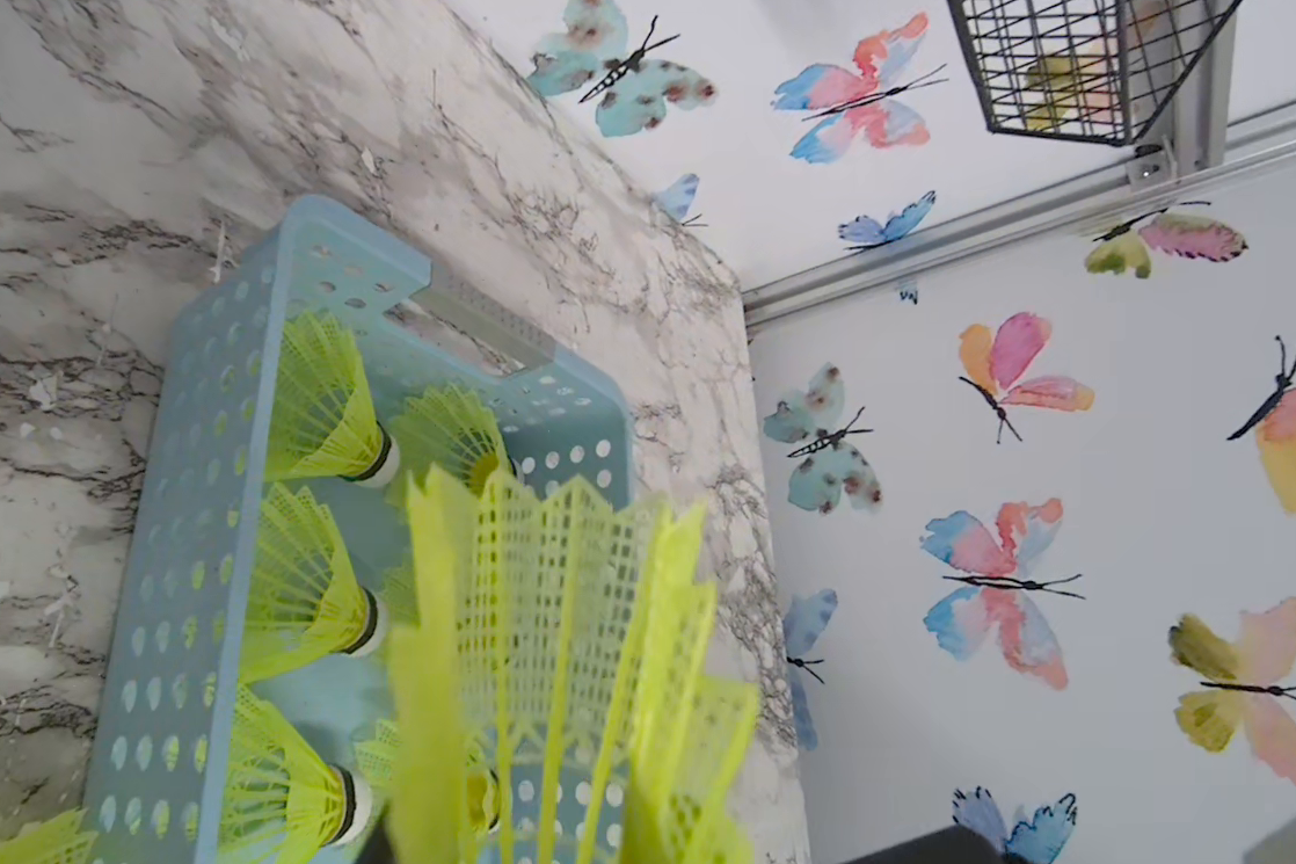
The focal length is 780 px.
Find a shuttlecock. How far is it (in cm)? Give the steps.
Pixel: (326, 433)
Edges: (332, 475), (342, 324)
Apparent size = sqrt((342 - 332)^2 + (475 - 324)^2) = 151 px
True size ≈ 5.5 cm
Depth = focal length * true size / apparent size = 780 * 5.5 / 151 = 28.4 cm
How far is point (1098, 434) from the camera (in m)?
0.670
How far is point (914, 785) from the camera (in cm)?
68.2
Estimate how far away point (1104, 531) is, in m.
0.650
